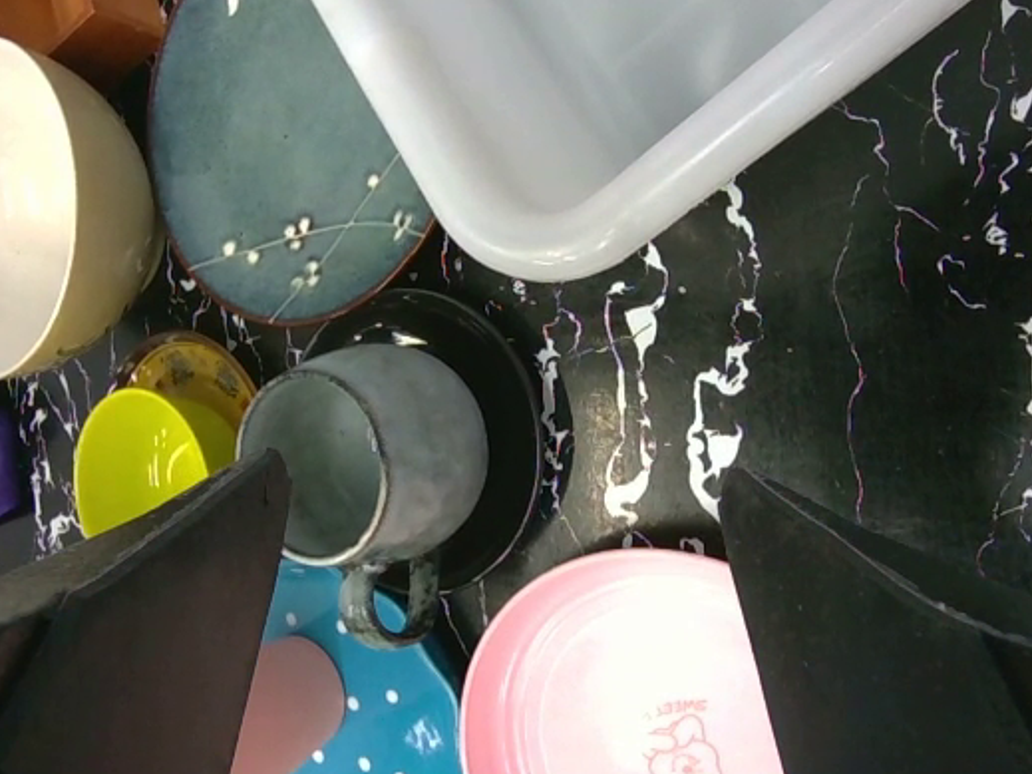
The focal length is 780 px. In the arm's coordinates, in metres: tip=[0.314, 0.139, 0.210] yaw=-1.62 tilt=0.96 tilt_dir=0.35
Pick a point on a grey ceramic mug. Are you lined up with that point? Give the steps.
Grey ceramic mug: at (374, 424)
Where the gripper would land, going straight down: (735, 423)
Gap right in the image: about -0.111 m
Gap up in the image: about 0.003 m
Image right, in the arm's axes = (cos(yaw), sin(yaw)) = (cos(-1.62), sin(-1.62)) = (-0.049, -0.999)
Image up, in the arm's axes = (-sin(yaw), cos(yaw)) = (0.999, -0.049)
Move = gap right * image right + gap up * image up = -0.111 * (-0.049, -0.999) + 0.003 * (0.999, -0.049) = (0.008, 0.111) m
Target = tip + move = (0.314, 0.139) + (0.008, 0.111) = (0.322, 0.250) m
Length of the move = sqrt(0.008^2 + 0.111^2) = 0.111 m
Lined up (within 0.02 m)? 0.111 >= 0.02, so no
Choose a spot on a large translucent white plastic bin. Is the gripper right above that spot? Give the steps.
Large translucent white plastic bin: at (573, 64)
Where the gripper would land, going straight down: (735, 423)
Gap right in the image: about -0.065 m
Gap up in the image: about 0.155 m
Image right, in the arm's axes = (cos(yaw), sin(yaw)) = (cos(-1.62), sin(-1.62)) = (-0.049, -0.999)
Image up, in the arm's axes = (-sin(yaw), cos(yaw)) = (0.999, -0.049)
Move = gap right * image right + gap up * image up = -0.065 * (-0.049, -0.999) + 0.155 * (0.999, -0.049) = (0.158, 0.057) m
Target = tip + move = (0.314, 0.139) + (0.158, 0.057) = (0.472, 0.196) m
Length of the move = sqrt(0.158^2 + 0.057^2) = 0.168 m
Lined up (within 0.02 m)? 0.168 >= 0.02, so no
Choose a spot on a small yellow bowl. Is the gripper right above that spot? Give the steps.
Small yellow bowl: at (150, 444)
Where the gripper would land, going straight down: (735, 423)
Gap right in the image: about -0.331 m
Gap up in the image: about -0.018 m
Image right, in the arm's axes = (cos(yaw), sin(yaw)) = (cos(-1.62), sin(-1.62)) = (-0.049, -0.999)
Image up, in the arm's axes = (-sin(yaw), cos(yaw)) = (0.999, -0.049)
Move = gap right * image right + gap up * image up = -0.331 * (-0.049, -0.999) + (-0.018) * (0.999, -0.049) = (-0.002, 0.332) m
Target = tip + move = (0.314, 0.139) + (-0.002, 0.332) = (0.312, 0.471) m
Length of the move = sqrt((-0.002)^2 + 0.332^2) = 0.332 m
Lined up (within 0.02 m)? 0.332 >= 0.02, so no
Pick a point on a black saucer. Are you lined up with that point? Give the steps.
Black saucer: at (428, 323)
Where the gripper would land, going straight down: (735, 423)
Gap right in the image: about -0.135 m
Gap up in the image: about 0.045 m
Image right, in the arm's axes = (cos(yaw), sin(yaw)) = (cos(-1.62), sin(-1.62)) = (-0.049, -0.999)
Image up, in the arm's axes = (-sin(yaw), cos(yaw)) = (0.999, -0.049)
Move = gap right * image right + gap up * image up = -0.135 * (-0.049, -0.999) + 0.045 * (0.999, -0.049) = (0.052, 0.133) m
Target = tip + move = (0.314, 0.139) + (0.052, 0.133) = (0.366, 0.272) m
Length of the move = sqrt(0.052^2 + 0.133^2) = 0.143 m
Lined up (within 0.02 m)? 0.143 >= 0.02, so no
